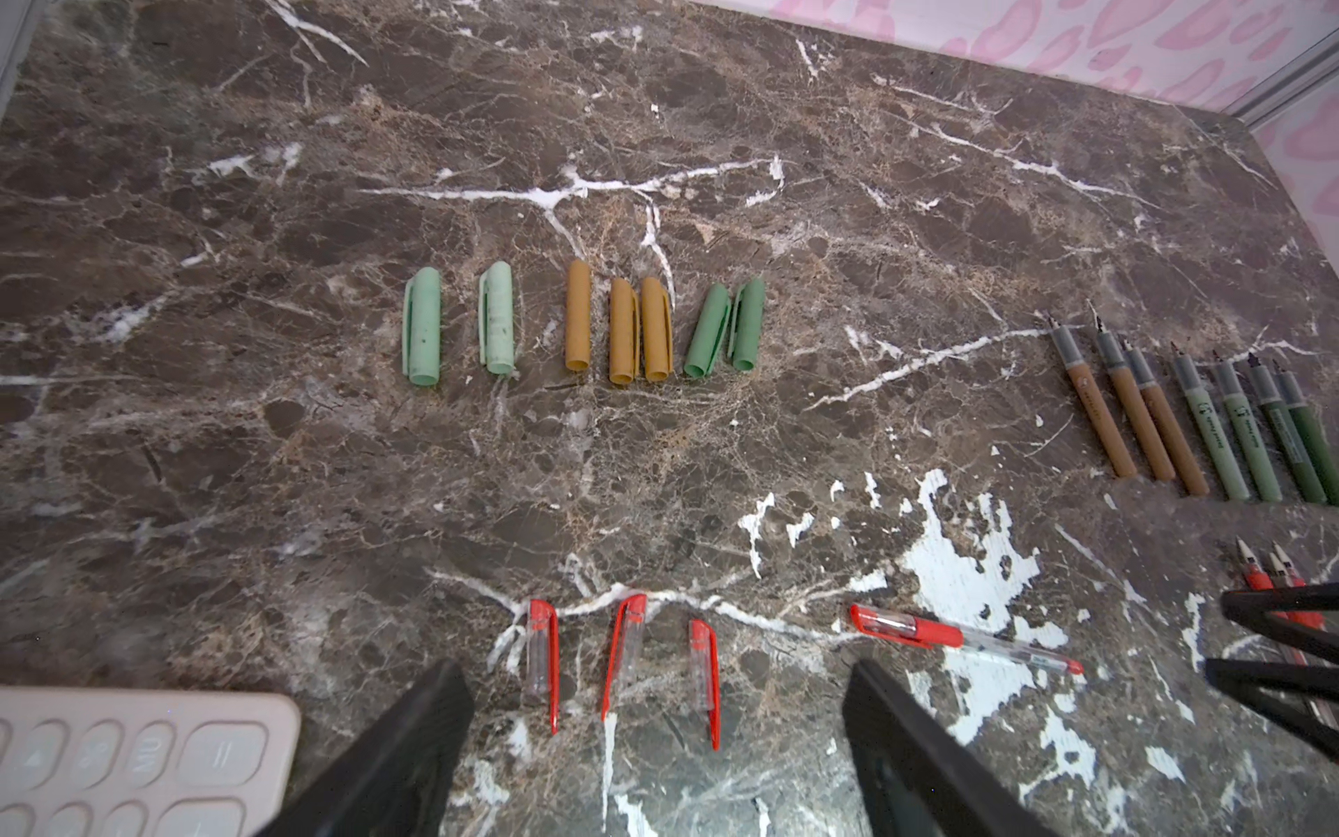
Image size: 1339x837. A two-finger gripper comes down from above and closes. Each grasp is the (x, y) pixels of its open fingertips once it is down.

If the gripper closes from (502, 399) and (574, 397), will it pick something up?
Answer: No

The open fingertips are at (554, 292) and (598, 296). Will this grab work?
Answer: Yes

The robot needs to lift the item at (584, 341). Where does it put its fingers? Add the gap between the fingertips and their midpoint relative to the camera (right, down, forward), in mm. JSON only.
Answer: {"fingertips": [[546, 318], [607, 324]], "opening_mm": 34, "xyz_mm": [-43, -50, 262]}

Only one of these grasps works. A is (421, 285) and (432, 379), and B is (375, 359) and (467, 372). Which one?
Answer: B

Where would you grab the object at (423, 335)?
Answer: [[381, 330], [464, 330]]

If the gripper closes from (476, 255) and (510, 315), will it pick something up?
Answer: No

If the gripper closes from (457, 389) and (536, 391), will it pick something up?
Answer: No

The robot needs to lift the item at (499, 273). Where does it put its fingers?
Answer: [[457, 321], [533, 322]]

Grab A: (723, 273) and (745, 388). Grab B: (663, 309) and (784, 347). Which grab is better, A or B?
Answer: A

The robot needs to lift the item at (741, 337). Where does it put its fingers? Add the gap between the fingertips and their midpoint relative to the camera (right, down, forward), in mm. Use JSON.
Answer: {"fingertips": [[680, 312], [770, 344]], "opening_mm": 60, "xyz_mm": [44, -51, 287]}

